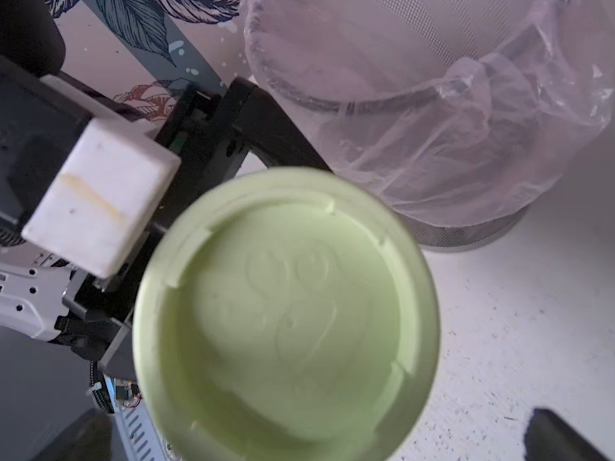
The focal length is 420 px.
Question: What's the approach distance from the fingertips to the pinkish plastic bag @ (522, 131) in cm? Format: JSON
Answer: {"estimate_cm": 18.7}

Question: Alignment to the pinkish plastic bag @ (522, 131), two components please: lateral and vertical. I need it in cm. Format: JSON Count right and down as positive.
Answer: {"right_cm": 12.7, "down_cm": -0.2}

